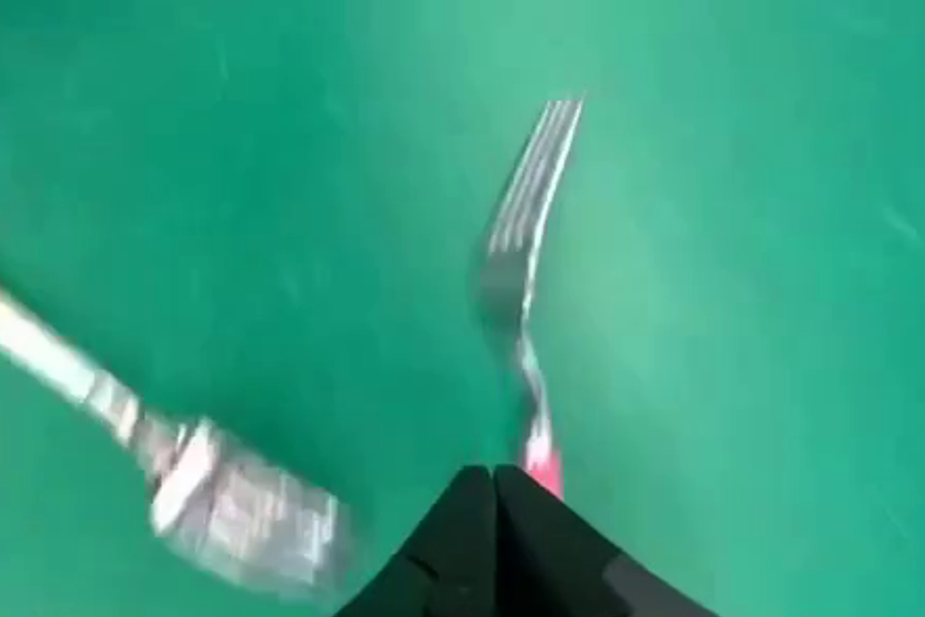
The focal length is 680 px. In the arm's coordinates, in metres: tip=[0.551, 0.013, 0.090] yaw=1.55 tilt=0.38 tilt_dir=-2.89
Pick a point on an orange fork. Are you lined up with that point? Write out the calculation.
Orange fork: pixel (57, 359)
Spot straight below the gripper: (490, 449)
Gap right in the image ≈ -0.132 m
Gap up in the image ≈ 0.026 m
Image right, in the arm's axes = (cos(yaw), sin(yaw)) = (cos(1.55), sin(1.55)) = (0.021, 1.000)
Image up, in the arm's axes = (-sin(yaw), cos(yaw)) = (-1.000, 0.021)
Move = gap right × image right + gap up × image up = -0.132 × (0.021, 1.000) + 0.026 × (-1.000, 0.021) = (-0.029, -0.131) m
Goal = tip + move = (0.551, 0.013) + (-0.029, -0.131) = (0.522, -0.118) m
Length of the move = √((-0.029)² + (-0.131)²) = 0.134 m
Lined up (within 0.02 m)? 0.134 ≥ 0.02, so no
